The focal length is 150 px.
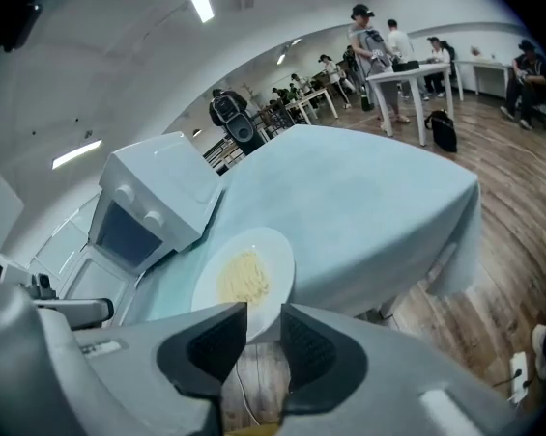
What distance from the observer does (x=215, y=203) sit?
408 mm

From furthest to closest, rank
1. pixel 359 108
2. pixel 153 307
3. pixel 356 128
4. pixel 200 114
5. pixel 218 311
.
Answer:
pixel 200 114 → pixel 359 108 → pixel 356 128 → pixel 153 307 → pixel 218 311

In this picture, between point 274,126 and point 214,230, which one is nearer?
point 214,230

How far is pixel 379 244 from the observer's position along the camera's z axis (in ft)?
0.353

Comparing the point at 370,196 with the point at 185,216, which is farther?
the point at 185,216

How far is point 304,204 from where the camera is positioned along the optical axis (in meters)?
0.193

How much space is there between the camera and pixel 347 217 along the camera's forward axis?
14.1 centimetres

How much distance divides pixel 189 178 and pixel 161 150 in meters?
0.098

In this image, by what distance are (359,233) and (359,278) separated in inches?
1.55

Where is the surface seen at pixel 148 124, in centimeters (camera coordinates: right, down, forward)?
(-318.2, -254.1, 277.5)

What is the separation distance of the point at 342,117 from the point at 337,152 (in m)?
3.535

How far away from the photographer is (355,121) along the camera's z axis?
2282 millimetres

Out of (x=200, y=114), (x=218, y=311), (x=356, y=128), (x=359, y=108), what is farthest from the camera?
(x=200, y=114)

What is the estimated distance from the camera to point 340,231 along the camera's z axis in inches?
5.30

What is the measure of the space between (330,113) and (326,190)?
4.352 m

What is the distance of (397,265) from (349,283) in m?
0.050

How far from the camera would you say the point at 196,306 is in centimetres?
14.8

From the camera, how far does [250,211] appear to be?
0.263 metres

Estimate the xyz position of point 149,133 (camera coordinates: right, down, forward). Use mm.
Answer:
(-3233, -2356, 2914)

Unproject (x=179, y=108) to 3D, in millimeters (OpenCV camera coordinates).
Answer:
(-2246, -2781, 2805)

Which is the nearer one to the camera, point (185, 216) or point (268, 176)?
point (185, 216)

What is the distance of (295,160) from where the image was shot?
0.321 metres

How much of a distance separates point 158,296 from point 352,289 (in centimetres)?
36.4
